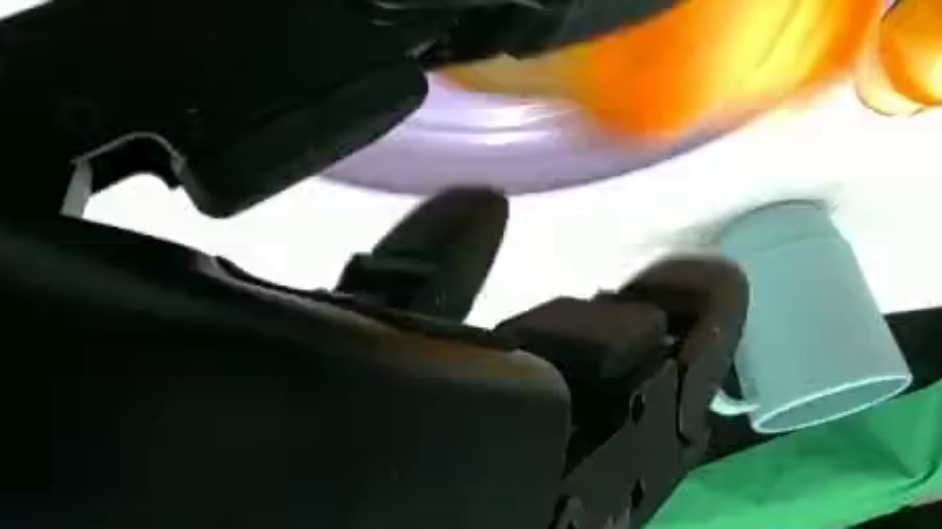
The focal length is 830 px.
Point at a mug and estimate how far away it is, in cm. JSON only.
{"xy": [819, 353], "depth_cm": 38.0}
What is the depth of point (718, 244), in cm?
42.7
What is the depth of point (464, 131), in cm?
27.0
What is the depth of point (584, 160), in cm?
28.7
